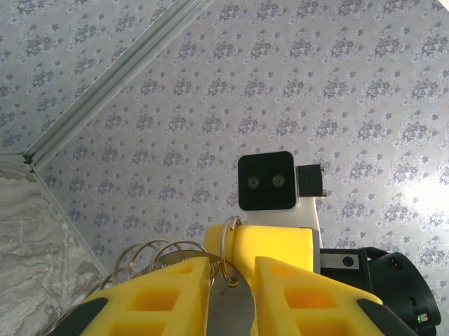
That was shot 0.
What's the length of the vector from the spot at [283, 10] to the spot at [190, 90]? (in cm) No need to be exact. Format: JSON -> {"value_cm": 27}
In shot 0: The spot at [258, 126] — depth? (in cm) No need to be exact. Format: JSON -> {"value_cm": 63}
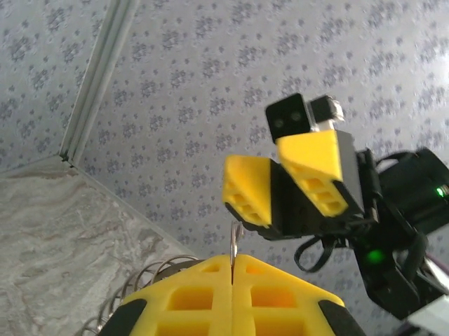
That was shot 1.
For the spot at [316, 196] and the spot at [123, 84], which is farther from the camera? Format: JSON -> {"value": "spot at [123, 84]"}
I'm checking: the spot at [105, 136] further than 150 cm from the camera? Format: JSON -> {"value": false}
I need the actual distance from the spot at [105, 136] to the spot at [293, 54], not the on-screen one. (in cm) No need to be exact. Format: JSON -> {"value_cm": 54}
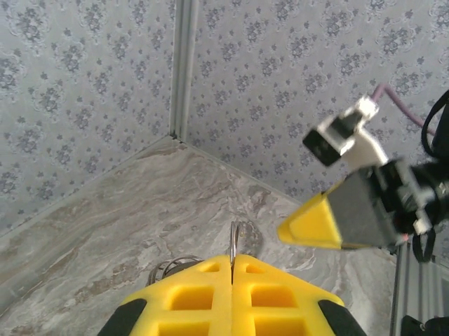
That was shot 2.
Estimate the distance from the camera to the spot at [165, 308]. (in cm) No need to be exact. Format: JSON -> {"value_cm": 6}
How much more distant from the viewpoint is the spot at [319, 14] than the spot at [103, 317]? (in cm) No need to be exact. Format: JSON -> {"value_cm": 11}
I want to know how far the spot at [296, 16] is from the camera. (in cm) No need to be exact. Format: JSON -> {"value_cm": 58}
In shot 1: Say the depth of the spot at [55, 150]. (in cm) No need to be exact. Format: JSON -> {"value_cm": 76}
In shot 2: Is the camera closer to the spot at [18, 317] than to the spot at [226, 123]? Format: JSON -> {"value": true}
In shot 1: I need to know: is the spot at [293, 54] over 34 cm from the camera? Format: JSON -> {"value": true}
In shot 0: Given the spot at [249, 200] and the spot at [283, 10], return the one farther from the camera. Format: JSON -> {"value": "spot at [283, 10]"}
